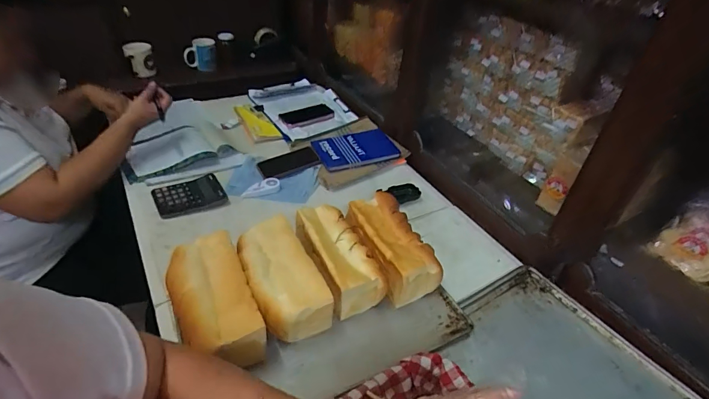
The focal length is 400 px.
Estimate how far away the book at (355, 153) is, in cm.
108.0
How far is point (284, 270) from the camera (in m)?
0.62
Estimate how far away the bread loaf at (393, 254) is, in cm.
77.7
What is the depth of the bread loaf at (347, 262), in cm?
74.0
